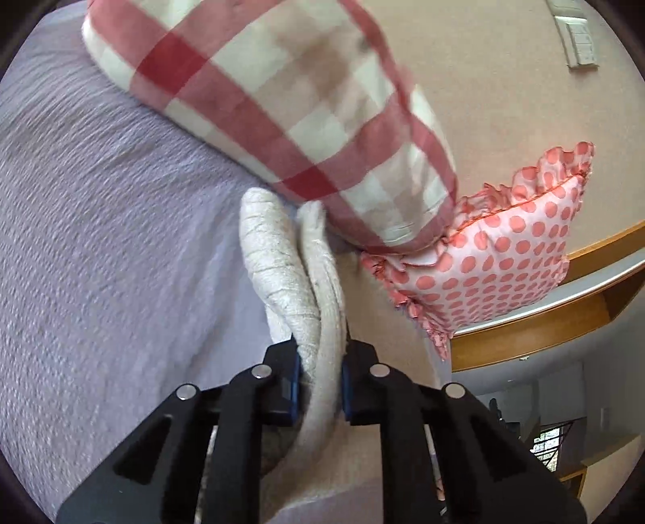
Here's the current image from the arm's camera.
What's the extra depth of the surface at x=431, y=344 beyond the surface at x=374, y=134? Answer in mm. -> roughly 373 millimeters
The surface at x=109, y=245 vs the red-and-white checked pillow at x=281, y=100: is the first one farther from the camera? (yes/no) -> no
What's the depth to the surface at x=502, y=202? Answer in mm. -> roughly 271 millimeters
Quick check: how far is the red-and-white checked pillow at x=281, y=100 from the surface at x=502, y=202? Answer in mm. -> roughly 317 millimeters
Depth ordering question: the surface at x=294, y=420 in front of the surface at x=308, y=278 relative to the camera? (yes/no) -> yes
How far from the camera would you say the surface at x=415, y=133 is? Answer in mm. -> roughly 185 millimeters
